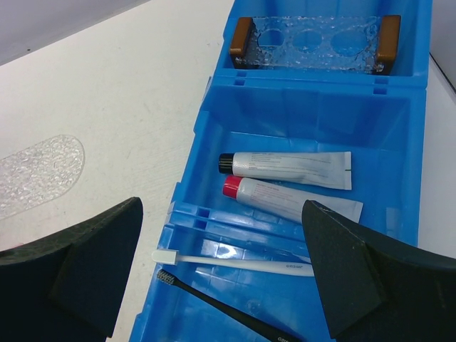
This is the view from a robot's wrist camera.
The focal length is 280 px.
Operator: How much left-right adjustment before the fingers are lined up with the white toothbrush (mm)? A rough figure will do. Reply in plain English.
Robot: Best guess: 58 mm left.
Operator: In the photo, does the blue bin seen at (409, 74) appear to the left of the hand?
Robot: no
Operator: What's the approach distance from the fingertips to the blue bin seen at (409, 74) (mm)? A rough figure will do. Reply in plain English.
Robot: About 151 mm, forward only.
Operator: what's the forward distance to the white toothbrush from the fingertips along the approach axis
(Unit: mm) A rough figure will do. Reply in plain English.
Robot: 38 mm along the approach axis.
